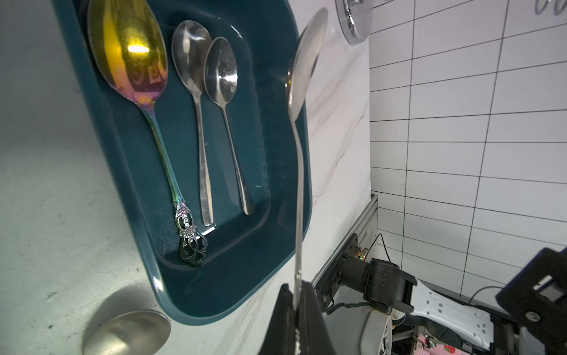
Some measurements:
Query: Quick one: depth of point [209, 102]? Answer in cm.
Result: 18.8 centimetres.
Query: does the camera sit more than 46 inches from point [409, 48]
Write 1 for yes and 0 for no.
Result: 0
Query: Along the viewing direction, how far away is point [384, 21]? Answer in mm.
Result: 502 millimetres.
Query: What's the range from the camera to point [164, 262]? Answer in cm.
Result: 17.1 centimetres.
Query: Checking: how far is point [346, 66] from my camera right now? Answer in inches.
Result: 16.5 inches.
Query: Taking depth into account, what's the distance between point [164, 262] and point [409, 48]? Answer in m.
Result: 0.634 metres.
